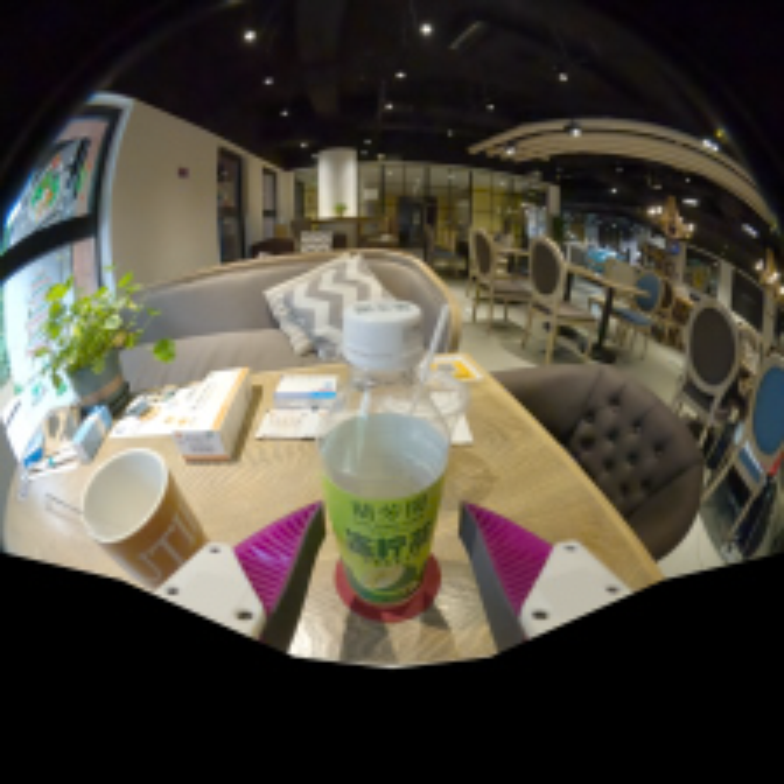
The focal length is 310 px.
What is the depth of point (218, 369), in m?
1.028
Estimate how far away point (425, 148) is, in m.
4.383
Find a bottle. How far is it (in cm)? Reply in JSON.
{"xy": [383, 446], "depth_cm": 11.5}
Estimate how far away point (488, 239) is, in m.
2.392
